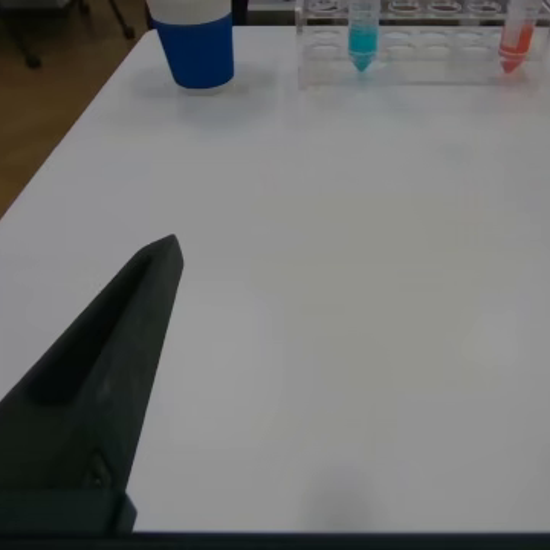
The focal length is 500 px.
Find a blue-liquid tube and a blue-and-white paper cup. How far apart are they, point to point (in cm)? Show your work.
Blue-liquid tube: pixel (361, 46), depth: about 46.1 cm
Blue-and-white paper cup: pixel (194, 22), depth: about 42.3 cm
Gap across the image: about 14.6 cm
Depth gap = 46.1 - 42.3 = 3.8 cm
Total distance = sqrt(gap across the image^2 + depth gap^2) = sqrt(14.6^2 + 3.8^2) = 15.1 cm
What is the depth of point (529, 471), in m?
0.225
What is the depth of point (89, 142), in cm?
41.6
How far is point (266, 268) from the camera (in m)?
0.315
